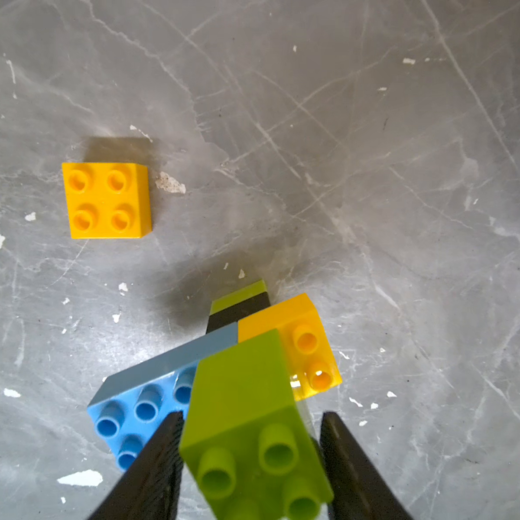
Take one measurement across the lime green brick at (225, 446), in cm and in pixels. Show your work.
Real size ≈ 3.0 cm
Opposite edges: (184, 460), (301, 421)
Apparent size = √((301 − 184)² + (460 − 421)²) = 123 px
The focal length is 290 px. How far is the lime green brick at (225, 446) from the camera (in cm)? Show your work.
Distance = focal length × real size ÷ apparent size = 290 × 3.0 ÷ 123 = 7.1 cm
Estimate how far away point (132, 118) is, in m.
0.144
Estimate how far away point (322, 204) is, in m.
0.160
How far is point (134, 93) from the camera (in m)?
0.141
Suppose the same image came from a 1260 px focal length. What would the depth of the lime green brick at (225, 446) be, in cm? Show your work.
Distance = focal length × real size ÷ apparent size = 1260 × 3.0 ÷ 123 = 30.7 cm
